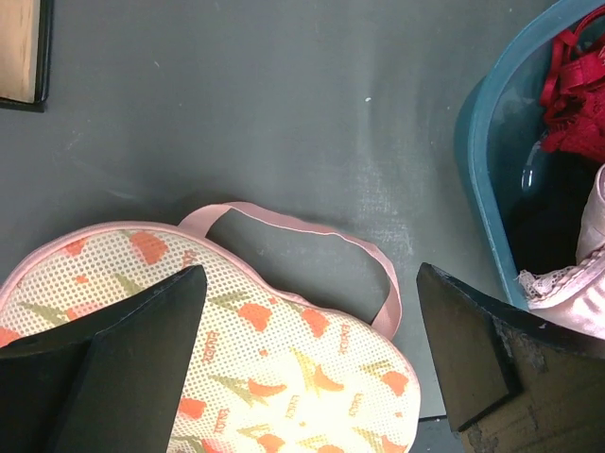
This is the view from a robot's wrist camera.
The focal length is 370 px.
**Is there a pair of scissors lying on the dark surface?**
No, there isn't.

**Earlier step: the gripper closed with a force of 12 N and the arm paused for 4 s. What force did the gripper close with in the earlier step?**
The gripper closed with a force of 12 N.

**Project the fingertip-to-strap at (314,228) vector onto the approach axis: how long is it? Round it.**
10cm

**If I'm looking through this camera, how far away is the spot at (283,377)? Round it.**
26cm

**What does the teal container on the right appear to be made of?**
Plastic

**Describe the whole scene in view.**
A pale fabric item with an orange and green print and a pink strap lies on a dark grey surface between two black gripper fingers. On the right, a teal tub holds red and pale pink fabric items. Part of a light brown object with a black edge shows in the top left corner.

